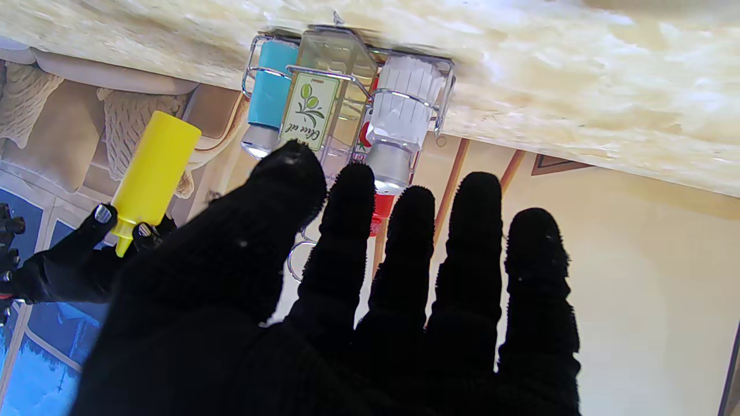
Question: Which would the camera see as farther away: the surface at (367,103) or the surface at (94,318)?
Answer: the surface at (94,318)

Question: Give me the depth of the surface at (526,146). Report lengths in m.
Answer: 0.355m

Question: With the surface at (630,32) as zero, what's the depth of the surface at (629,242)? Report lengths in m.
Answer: 0.203m

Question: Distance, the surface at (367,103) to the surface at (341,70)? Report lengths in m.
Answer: 0.031m

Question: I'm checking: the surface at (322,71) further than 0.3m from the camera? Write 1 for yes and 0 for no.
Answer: 0

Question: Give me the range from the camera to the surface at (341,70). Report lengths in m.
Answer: 0.205m

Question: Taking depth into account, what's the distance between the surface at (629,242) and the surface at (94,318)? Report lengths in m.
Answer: 0.757m

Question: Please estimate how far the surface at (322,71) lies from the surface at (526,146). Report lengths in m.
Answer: 0.257m

